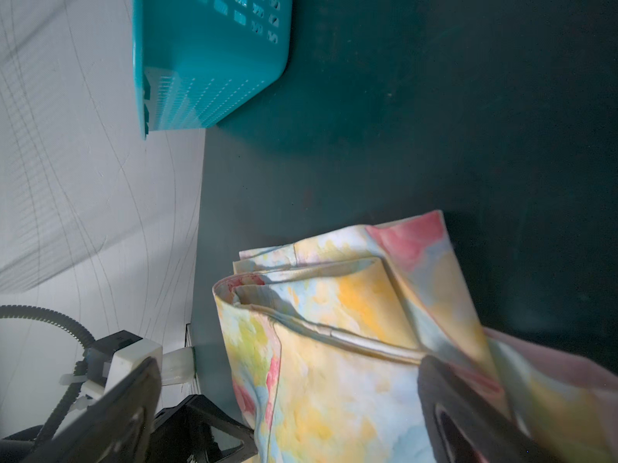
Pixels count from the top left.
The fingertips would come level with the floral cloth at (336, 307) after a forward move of 3.4cm.
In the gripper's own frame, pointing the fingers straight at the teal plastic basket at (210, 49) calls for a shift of 4.7cm to the left and 10.7cm up.
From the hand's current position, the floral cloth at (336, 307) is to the right.
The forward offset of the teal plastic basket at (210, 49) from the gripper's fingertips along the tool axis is 13.3cm.
